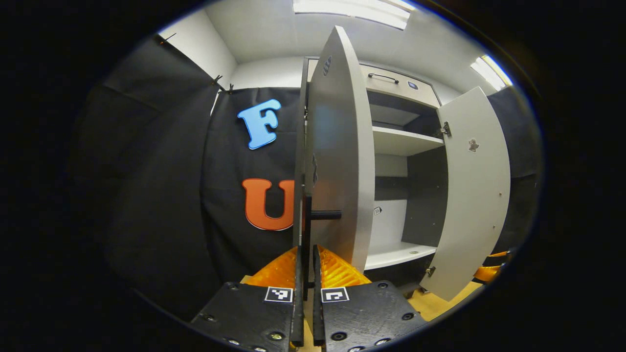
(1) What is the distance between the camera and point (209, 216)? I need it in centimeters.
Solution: 69.0 centimeters, roughly.
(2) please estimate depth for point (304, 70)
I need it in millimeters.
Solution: About 367 millimeters.
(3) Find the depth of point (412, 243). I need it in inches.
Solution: It's 21.3 inches away.
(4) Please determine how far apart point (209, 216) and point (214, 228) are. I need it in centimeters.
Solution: Around 8.0 centimeters.
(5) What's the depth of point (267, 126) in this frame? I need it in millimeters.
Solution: 819 millimeters, roughly.
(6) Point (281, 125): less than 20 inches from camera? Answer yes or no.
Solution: No
